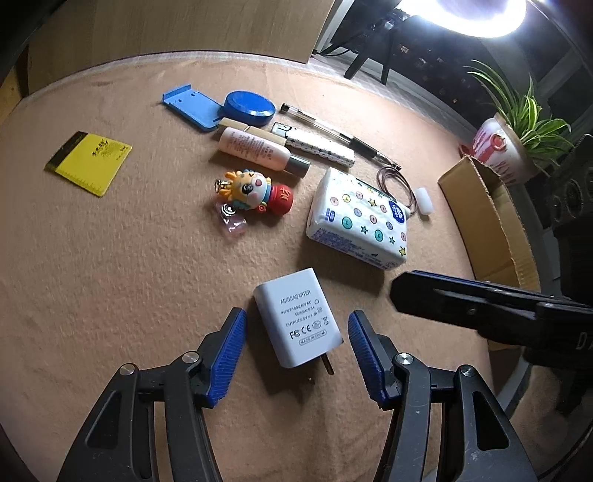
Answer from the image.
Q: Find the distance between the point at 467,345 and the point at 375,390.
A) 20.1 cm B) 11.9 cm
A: A
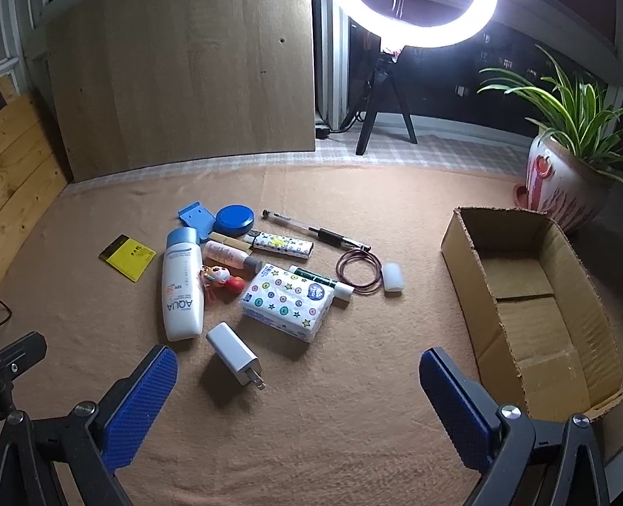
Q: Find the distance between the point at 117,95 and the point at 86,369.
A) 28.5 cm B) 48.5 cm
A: B
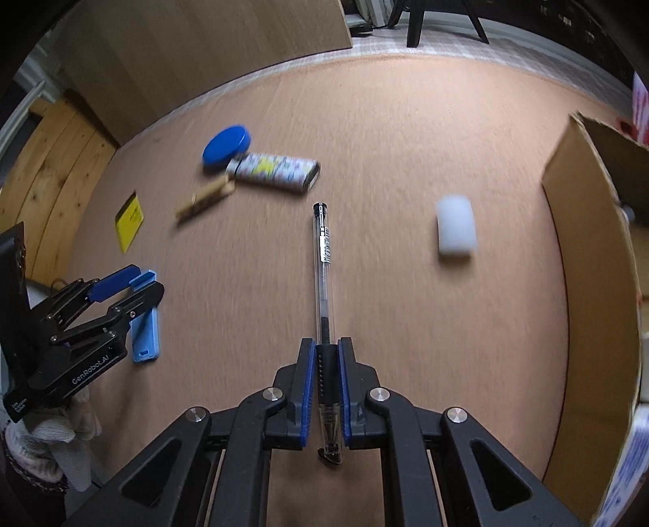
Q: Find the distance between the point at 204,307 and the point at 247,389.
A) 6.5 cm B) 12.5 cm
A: A
